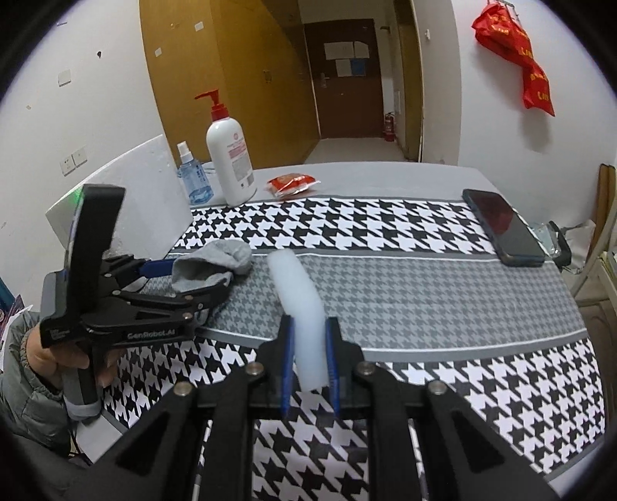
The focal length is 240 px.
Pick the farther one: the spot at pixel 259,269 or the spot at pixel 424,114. spot at pixel 424,114
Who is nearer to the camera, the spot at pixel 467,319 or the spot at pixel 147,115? spot at pixel 467,319
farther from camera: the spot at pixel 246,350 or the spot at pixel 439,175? spot at pixel 439,175
